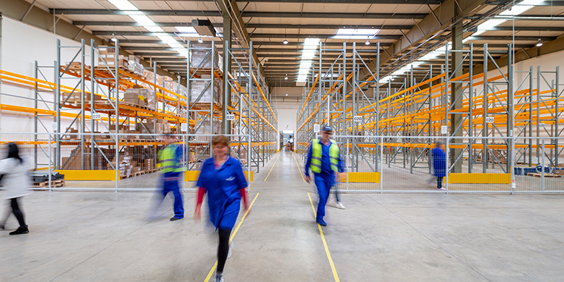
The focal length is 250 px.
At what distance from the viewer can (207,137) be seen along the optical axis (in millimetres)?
11328

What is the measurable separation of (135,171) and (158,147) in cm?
422

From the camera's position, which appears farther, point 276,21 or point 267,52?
point 267,52

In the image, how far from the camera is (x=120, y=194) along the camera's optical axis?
760cm

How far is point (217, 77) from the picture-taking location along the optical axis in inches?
448

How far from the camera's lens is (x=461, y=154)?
1001 cm

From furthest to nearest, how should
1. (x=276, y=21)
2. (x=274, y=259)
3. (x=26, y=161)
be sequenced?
(x=276, y=21) → (x=26, y=161) → (x=274, y=259)

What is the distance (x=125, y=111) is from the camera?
40.6 ft

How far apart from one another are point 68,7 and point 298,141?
2262cm

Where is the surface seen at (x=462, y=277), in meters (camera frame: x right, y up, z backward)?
(2.22, -1.68, -3.13)

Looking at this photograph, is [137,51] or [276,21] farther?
[137,51]

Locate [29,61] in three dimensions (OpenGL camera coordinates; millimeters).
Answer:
(-12539, 3946, -12648)

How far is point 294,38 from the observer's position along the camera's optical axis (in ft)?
55.8

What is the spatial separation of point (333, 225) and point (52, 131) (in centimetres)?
1617

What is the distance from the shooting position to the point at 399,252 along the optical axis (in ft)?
12.5

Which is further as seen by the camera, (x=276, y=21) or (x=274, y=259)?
(x=276, y=21)

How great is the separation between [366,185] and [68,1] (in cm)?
1689

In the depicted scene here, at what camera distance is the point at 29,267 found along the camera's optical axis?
10.9ft

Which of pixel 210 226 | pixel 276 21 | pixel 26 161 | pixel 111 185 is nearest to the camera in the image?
pixel 210 226

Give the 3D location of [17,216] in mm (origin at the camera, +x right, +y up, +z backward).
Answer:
(-4604, -1306, -4422)

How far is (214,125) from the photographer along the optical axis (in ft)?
39.3

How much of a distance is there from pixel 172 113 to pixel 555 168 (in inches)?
816

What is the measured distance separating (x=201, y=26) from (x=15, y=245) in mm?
10556
